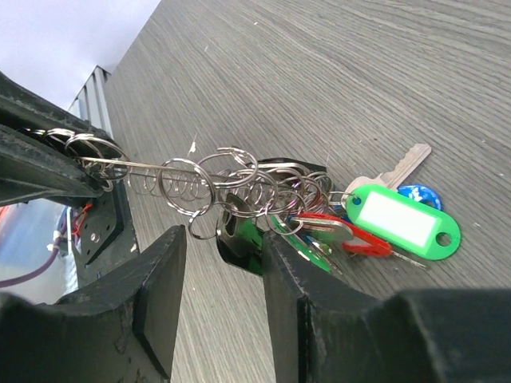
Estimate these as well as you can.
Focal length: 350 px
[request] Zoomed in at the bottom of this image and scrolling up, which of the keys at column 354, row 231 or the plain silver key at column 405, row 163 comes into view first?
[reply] the keys
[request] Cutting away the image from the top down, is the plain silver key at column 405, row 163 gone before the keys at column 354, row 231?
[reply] yes
